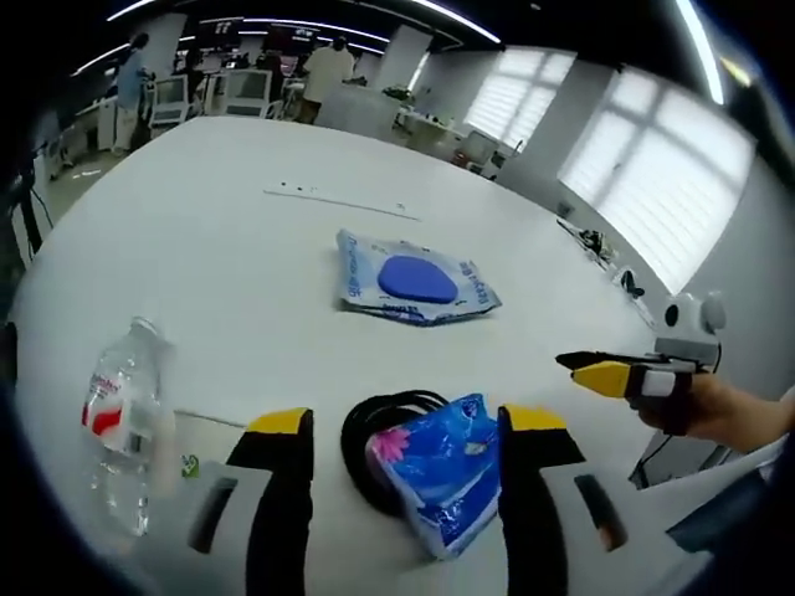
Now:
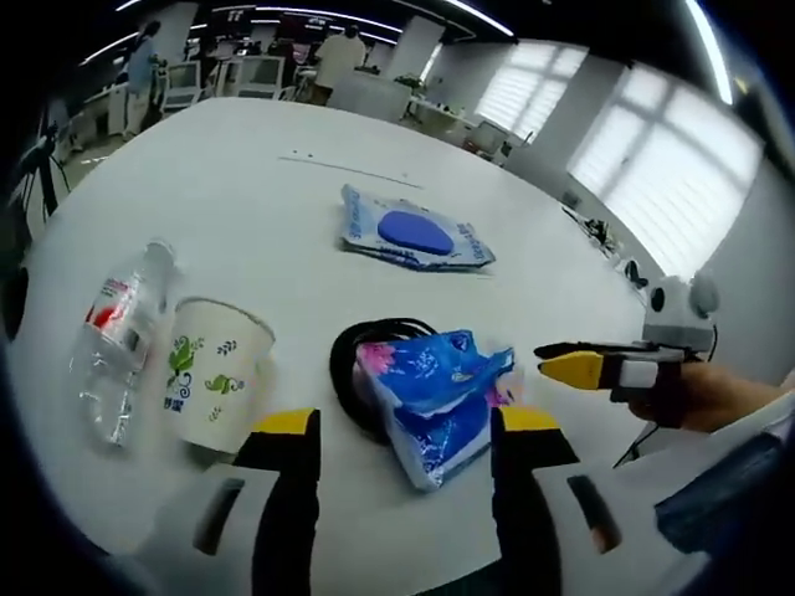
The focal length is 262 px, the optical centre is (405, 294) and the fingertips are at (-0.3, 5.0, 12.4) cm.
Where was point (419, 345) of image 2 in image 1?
[431, 421]
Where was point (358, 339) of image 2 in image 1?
[370, 419]
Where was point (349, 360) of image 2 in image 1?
[361, 440]
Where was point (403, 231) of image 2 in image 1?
[404, 281]
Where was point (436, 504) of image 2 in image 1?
[453, 570]
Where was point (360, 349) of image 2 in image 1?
[374, 437]
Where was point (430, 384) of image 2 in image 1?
[445, 465]
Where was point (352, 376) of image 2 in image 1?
[365, 457]
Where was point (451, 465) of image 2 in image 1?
[468, 534]
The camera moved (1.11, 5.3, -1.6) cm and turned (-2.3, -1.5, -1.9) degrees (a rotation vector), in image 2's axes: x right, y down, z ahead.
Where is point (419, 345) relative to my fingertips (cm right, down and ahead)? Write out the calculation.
In image 1: (431, 421)
Lens distortion: too large to triangulate
Depth by eye ≈ 20.7 cm
Right of the camera = (x - centre x) × depth / focal length = (419 - 405) × 20.7 / 262 = 1.1 cm
Down from the camera = (y - centre y) × depth / focal length = (345 - 294) × 20.7 / 262 = 4.0 cm
From the fingertips = (right, down, depth) - fingertips = (1.1, 4.0, 20.7) - (-0.3, 5.0, 12.4) = (1.4, -1.0, 8.3) cm
If I closed now, would that point be between the fingertips? no
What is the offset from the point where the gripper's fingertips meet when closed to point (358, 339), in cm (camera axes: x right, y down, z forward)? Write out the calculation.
In image 1: (370, 419)
Lens distortion: too large to triangulate
Depth by eye ≈ 20.9 cm
Right of the camera ≈ -3.9 cm
Down from the camera ≈ 3.7 cm
From the fingertips = (right, down, depth) - fingertips = (-3.9, 3.7, 20.9) - (-0.3, 5.0, 12.4) = (-3.6, -1.3, 8.5) cm
If I closed now, would that point be between the fingertips? no
